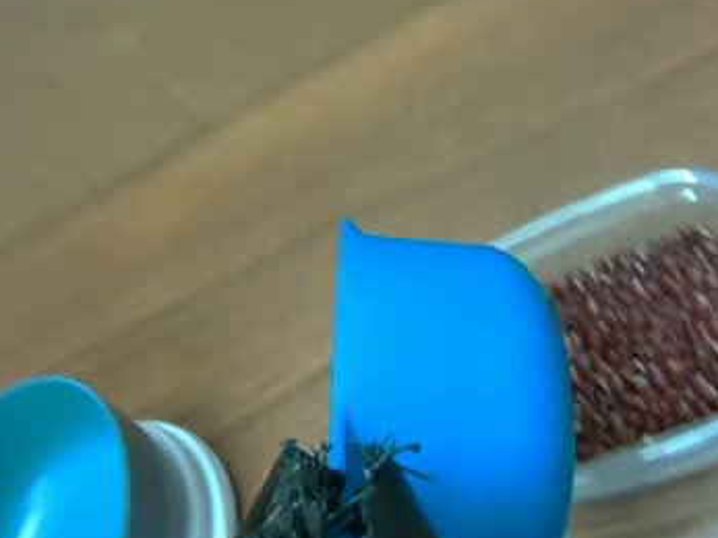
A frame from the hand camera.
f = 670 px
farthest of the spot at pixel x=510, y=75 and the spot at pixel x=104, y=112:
the spot at pixel x=104, y=112
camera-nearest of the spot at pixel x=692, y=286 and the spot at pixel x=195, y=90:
the spot at pixel x=692, y=286
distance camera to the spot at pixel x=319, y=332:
431 mm
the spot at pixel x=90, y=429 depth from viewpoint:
393 mm
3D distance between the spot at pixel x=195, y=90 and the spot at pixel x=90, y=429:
287 mm
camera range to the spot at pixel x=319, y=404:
407 mm
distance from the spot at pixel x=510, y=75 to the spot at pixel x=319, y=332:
216 mm
